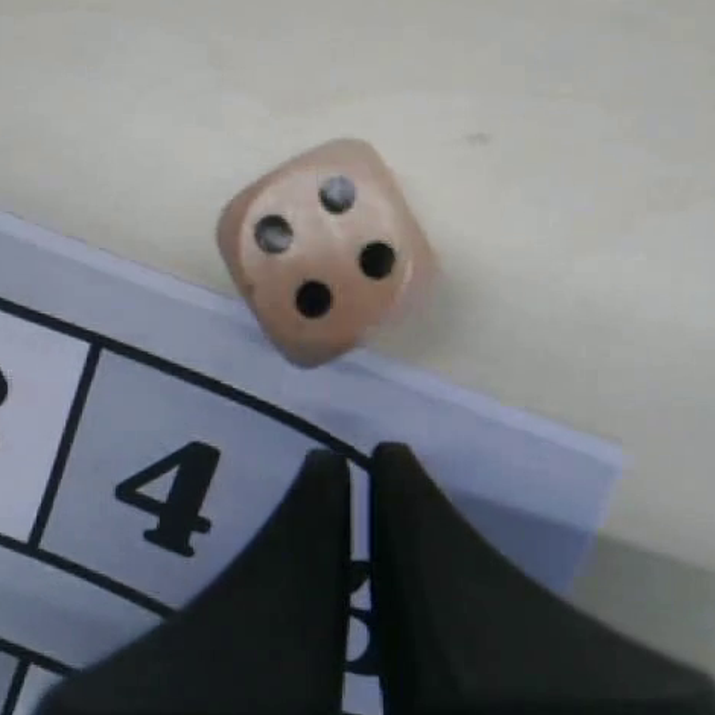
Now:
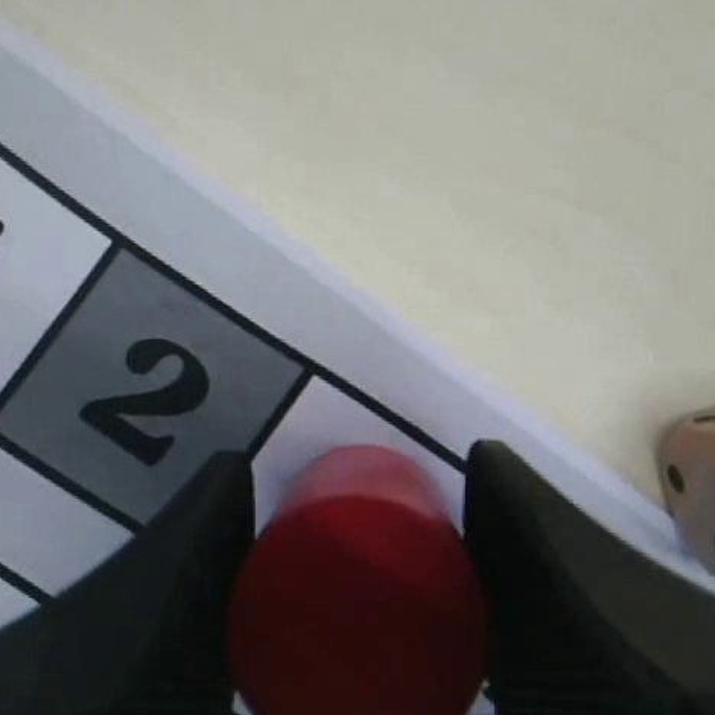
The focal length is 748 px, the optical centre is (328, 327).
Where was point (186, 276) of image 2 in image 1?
out of view
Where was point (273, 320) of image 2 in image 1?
out of view
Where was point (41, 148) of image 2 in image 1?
out of view
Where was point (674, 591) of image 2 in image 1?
on the gripper
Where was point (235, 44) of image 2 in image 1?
out of view
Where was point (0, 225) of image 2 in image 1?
out of view
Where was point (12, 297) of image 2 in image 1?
out of view
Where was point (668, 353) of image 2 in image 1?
[235, 147]
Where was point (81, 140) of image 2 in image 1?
out of view
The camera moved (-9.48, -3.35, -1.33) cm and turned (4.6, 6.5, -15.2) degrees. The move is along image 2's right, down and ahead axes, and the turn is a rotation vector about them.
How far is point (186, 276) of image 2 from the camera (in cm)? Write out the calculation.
Same point in image 1: out of view, so can't triangulate
Depth by eye ≈ 15.1 cm
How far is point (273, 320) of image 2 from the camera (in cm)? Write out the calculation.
Same point in image 1: out of view, so can't triangulate
Depth by eye ≈ 15.1 cm
